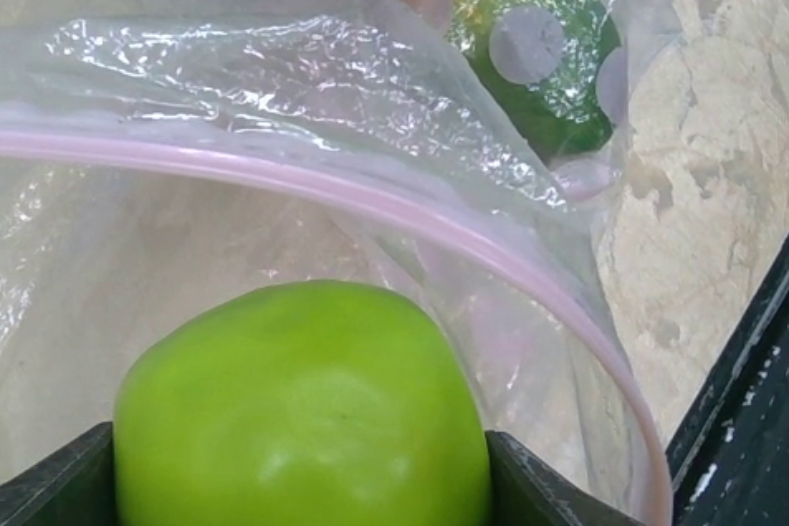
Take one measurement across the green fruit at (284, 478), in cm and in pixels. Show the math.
Real span: about 6.3 cm
Endpoints: (119, 508), (484, 442)
Span in pixels = sqrt((484 - 119)^2 + (508 - 442)^2) = 371 px
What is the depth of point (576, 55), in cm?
24.6
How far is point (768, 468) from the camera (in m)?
0.270
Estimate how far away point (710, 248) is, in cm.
30.2
